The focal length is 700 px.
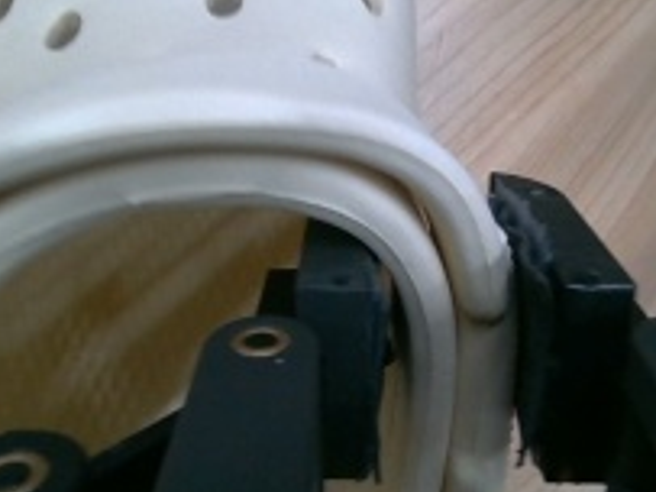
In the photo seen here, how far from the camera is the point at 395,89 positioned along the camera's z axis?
0.098 metres

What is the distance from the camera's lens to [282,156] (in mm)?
79

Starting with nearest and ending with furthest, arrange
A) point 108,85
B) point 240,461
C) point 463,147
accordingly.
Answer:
point 240,461, point 108,85, point 463,147

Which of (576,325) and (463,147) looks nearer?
(576,325)

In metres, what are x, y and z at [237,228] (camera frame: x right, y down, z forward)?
(-0.021, -0.004, 0.168)

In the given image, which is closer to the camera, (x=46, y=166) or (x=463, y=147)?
(x=46, y=166)

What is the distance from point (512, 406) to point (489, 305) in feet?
0.047

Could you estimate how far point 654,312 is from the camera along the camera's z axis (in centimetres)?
18.4

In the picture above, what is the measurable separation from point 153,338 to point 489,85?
4.44 inches

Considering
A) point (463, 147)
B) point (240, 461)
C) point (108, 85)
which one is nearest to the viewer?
point (240, 461)

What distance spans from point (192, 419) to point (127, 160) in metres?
0.031

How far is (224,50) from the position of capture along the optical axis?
9.2 centimetres

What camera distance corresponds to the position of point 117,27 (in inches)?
3.70

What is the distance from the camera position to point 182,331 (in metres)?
0.163

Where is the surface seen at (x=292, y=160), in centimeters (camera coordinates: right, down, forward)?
(-0.4, -1.0, 7.9)

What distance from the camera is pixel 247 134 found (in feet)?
0.253

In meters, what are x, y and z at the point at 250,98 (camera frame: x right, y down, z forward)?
(-0.008, -0.016, 0.077)

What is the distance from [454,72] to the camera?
194 mm

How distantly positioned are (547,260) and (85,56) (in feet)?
0.212

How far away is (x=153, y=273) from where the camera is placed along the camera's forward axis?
0.161 metres

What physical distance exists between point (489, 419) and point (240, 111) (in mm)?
50

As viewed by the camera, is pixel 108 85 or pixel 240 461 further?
pixel 108 85

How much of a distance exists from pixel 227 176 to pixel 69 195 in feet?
0.057
